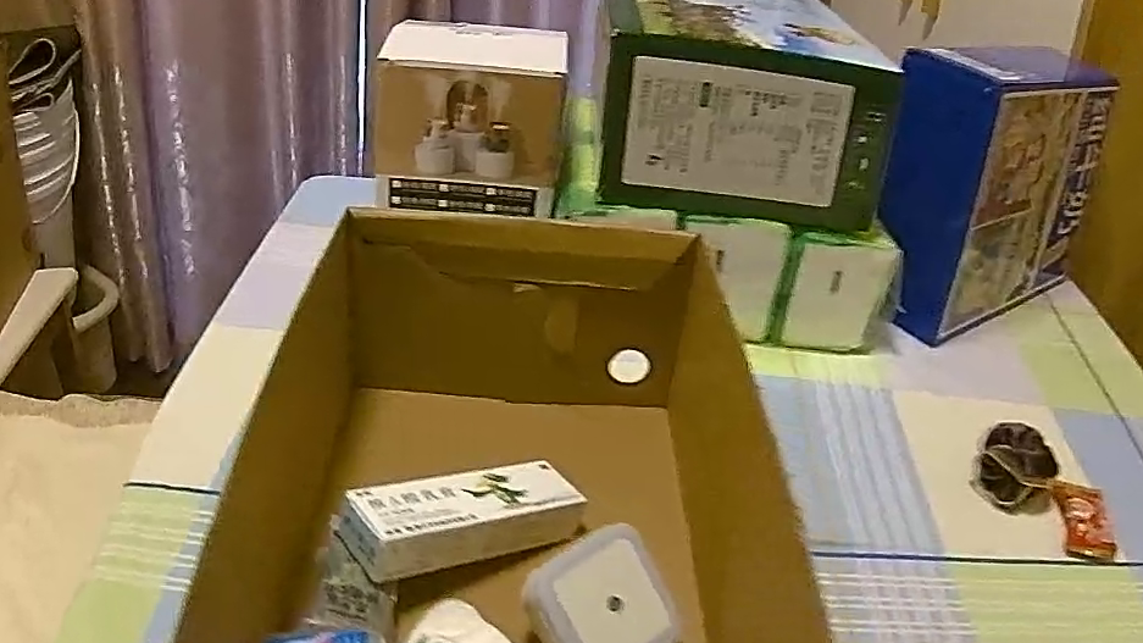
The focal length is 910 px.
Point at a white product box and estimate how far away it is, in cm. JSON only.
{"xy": [426, 524], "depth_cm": 44.1}
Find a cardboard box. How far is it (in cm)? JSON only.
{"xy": [440, 342], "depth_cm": 58.4}
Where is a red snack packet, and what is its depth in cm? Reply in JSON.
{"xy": [1083, 513], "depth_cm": 53.2}
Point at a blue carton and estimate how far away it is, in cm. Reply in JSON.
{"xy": [996, 154], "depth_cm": 60.4}
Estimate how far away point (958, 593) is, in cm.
49.3
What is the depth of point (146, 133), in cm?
162.0
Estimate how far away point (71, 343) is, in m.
1.465
